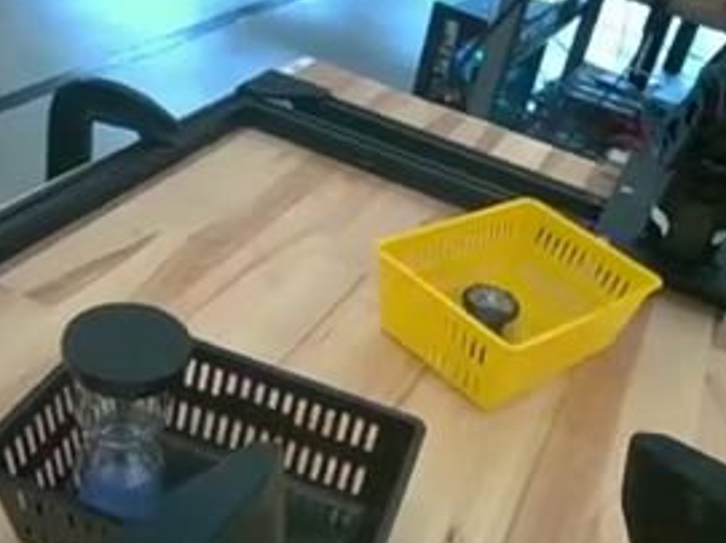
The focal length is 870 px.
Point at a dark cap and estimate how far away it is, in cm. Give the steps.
Pixel: (127, 343)
Endpoints: (62, 350), (191, 350)
Span in pixels = 191 − 62 = 129 px
Actual span ≈ 4.5 cm
Depth = focal length × actual span / span in pixels = 870 × 4.5 / 129 = 30.3 cm
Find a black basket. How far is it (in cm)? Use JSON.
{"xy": [346, 442], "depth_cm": 39.7}
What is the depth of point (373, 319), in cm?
53.9
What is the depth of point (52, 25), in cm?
305.1
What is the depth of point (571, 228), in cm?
57.2
